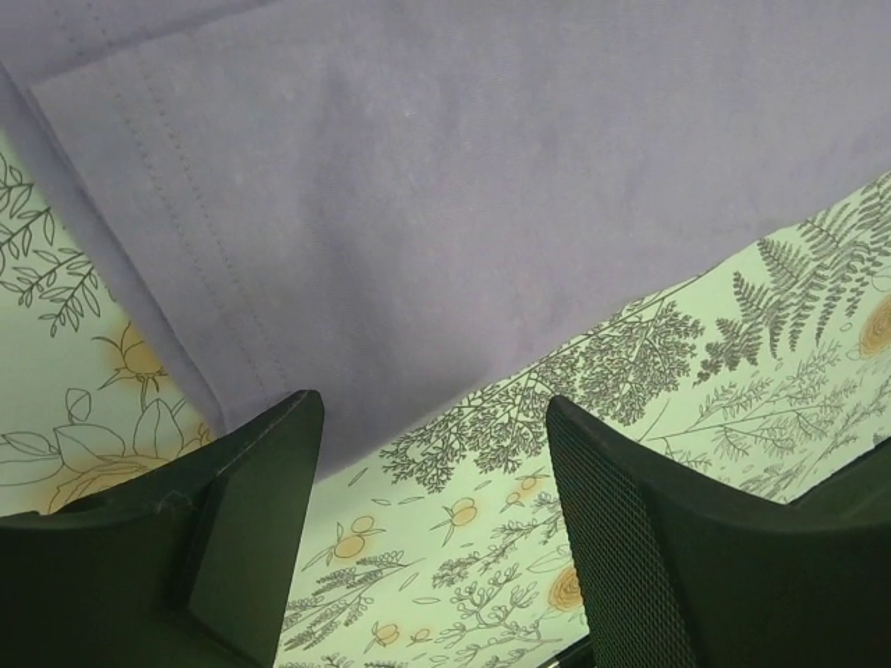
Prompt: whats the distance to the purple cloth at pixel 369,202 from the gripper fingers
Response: Distance from the fingertips to the purple cloth at pixel 369,202: 57 millimeters.

